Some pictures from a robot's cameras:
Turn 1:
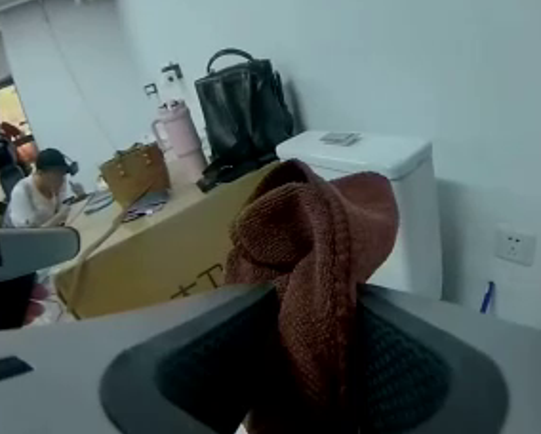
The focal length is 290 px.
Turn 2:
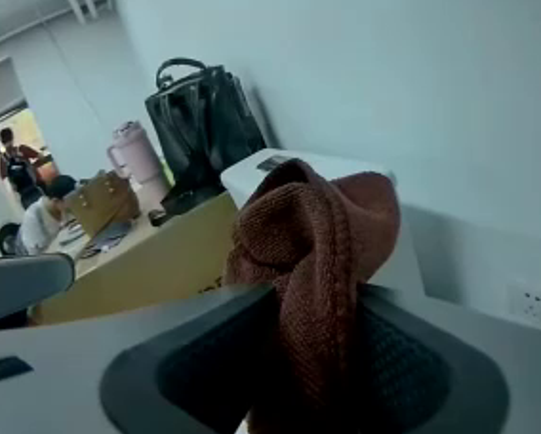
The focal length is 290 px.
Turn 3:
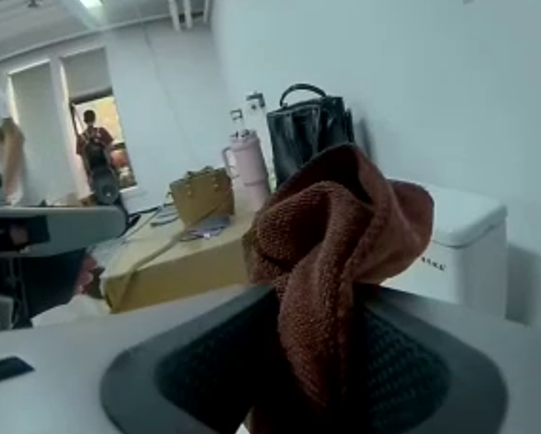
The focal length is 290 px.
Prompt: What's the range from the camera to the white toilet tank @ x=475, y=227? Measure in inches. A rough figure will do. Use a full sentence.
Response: From the viewpoint of this photo, the white toilet tank @ x=475, y=227 is 13 inches away.

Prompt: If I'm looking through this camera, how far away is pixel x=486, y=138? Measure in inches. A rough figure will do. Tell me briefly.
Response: Measured from the camera, pixel x=486, y=138 is 17 inches away.

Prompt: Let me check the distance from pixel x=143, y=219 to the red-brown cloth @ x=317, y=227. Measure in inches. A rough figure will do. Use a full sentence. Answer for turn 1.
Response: Taking depth into account, pixel x=143, y=219 and the red-brown cloth @ x=317, y=227 are 29 inches apart.

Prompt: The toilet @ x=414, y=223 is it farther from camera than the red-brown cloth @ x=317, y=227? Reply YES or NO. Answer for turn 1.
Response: YES.

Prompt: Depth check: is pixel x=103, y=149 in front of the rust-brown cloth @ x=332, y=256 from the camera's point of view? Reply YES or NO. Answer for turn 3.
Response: NO.

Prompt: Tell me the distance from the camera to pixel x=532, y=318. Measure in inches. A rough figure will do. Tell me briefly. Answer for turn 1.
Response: The range from the camera to pixel x=532, y=318 is 21 inches.

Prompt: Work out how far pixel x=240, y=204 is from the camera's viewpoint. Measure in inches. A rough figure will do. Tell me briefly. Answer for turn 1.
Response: The camera's distance to pixel x=240, y=204 comes out to 32 inches.

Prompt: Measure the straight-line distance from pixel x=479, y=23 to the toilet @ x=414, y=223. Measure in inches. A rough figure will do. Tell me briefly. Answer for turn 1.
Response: From pixel x=479, y=23 to the toilet @ x=414, y=223 it is 14 inches.

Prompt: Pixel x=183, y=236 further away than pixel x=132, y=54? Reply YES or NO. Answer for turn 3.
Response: NO.

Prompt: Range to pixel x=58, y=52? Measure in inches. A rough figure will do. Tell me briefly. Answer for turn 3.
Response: The camera's distance to pixel x=58, y=52 comes out to 124 inches.

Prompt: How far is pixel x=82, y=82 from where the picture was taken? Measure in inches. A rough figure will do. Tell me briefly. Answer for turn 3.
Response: Looking through the camera, pixel x=82, y=82 is about 132 inches away.

